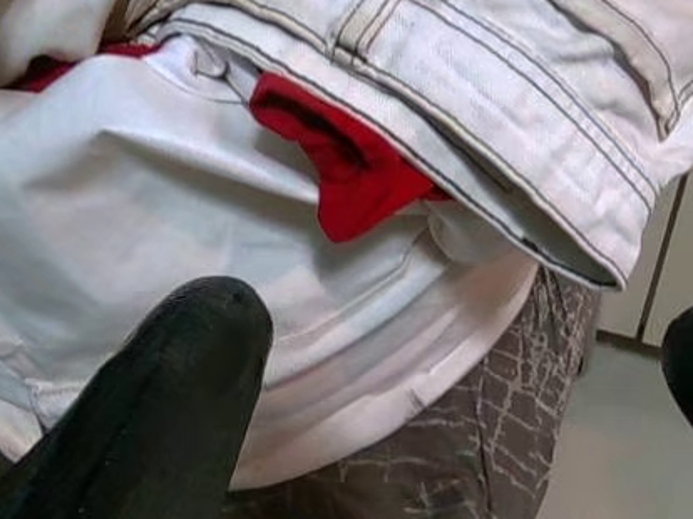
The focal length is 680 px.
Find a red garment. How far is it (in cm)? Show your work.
Pixel: (343, 164)
Edge pixels: (252, 98), (389, 216)
Size in the image = sqrt((389 - 252)^2 + (216 - 98)^2) = 181 px
Actual size: about 5.4 cm
Distance from the camera = focal length * actual size / size in the image = 680 * 5.4 / 181 = 20.3 cm
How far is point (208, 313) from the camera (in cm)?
8.9
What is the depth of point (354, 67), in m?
0.20
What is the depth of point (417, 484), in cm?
38.5
